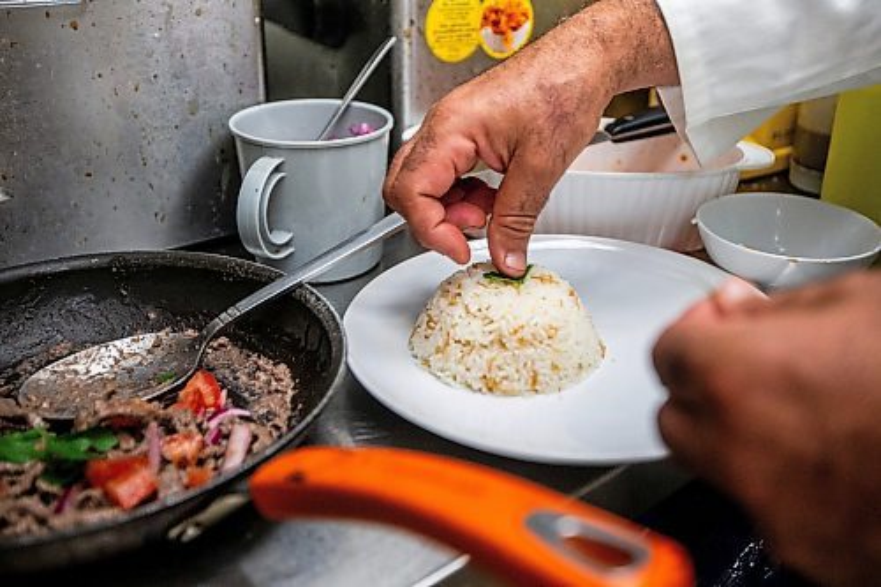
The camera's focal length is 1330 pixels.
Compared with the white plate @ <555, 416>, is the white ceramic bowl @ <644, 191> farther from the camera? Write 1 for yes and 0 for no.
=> 1
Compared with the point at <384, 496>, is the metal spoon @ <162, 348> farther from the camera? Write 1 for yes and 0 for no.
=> 1
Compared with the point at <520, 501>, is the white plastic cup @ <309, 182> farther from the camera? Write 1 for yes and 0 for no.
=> 1
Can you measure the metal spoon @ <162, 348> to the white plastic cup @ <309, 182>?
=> Approximately 17.0 cm.
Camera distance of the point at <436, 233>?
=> Approximately 89.9 cm.
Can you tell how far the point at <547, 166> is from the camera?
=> Approximately 89.2 cm.
